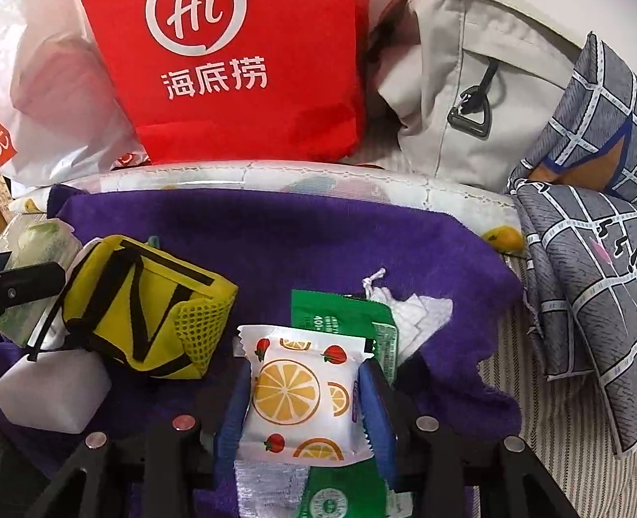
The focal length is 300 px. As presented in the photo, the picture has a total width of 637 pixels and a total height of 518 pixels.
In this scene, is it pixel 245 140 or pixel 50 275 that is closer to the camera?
pixel 50 275

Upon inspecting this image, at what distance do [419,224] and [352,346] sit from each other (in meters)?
0.091

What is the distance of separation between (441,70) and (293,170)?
5.54 inches

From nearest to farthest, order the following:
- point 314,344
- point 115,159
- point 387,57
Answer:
point 314,344 < point 387,57 < point 115,159

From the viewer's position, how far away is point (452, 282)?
0.155 metres

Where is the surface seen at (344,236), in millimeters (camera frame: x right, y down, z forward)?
(16, -14, 187)

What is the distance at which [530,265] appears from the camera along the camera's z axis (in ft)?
0.536

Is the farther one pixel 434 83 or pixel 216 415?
pixel 434 83

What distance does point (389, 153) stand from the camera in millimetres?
278

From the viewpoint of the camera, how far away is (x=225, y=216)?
19.6 centimetres

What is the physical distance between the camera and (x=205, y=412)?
74mm

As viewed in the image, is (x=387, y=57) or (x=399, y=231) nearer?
(x=399, y=231)

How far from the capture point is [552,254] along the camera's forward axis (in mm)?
138

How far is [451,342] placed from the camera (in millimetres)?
130

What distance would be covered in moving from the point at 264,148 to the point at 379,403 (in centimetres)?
22.8

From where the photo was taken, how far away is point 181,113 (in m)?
0.230

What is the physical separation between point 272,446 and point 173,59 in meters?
0.271

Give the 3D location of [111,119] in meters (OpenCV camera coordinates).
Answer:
(-0.226, -0.164, 0.253)

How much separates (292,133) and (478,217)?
0.517ft

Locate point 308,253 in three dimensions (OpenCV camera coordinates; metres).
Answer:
(-0.006, -0.004, 0.192)

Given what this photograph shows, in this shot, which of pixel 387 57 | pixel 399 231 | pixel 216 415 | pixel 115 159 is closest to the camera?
pixel 216 415

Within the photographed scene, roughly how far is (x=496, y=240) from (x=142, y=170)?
0.925 feet

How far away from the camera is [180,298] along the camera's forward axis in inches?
6.11
